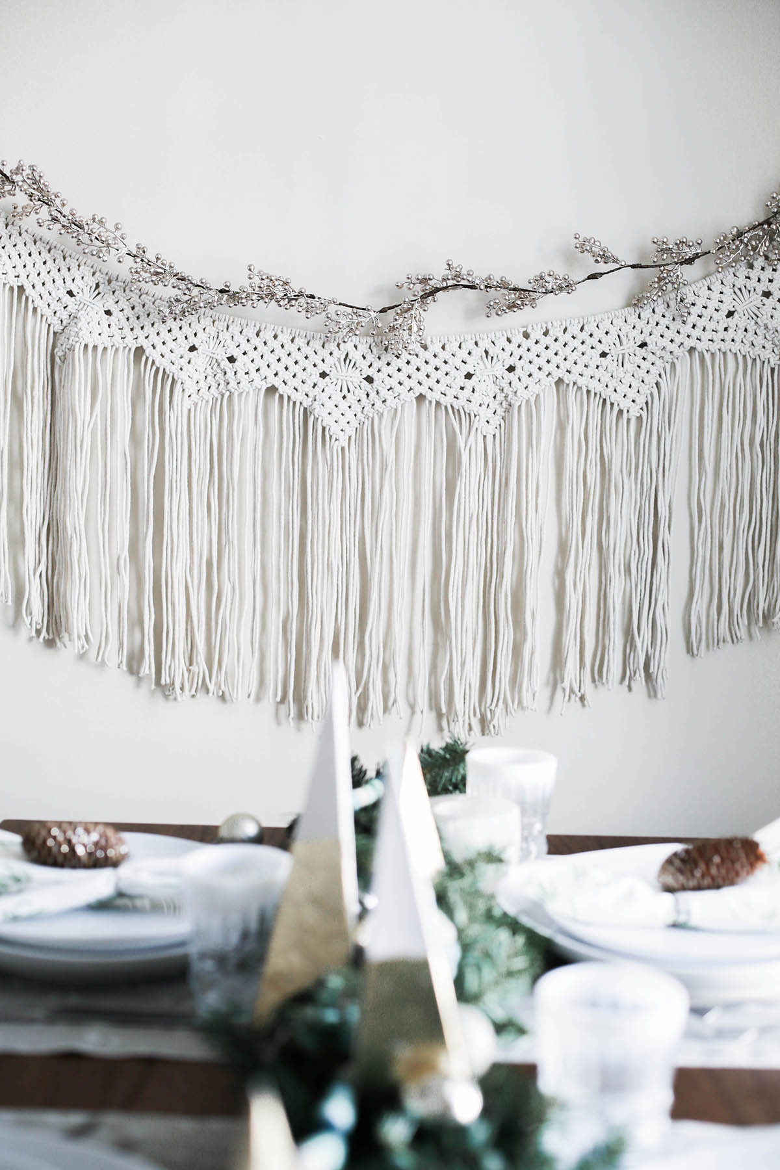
Looking at the brown pinecone at column 74, row 845 and the white cone decoration at column 318, row 870, what sits nearer the lens is the white cone decoration.
Side to side, the width of the textured water glass at column 608, row 1054 is about 6.7 centimeters.
The real-world length of the brown pinecone at column 74, row 845 comes to approximately 7.1 centimeters.
A grasp on the pine cone on plate at column 711, row 865 requires a jaw opening of about 3.2 centimeters.
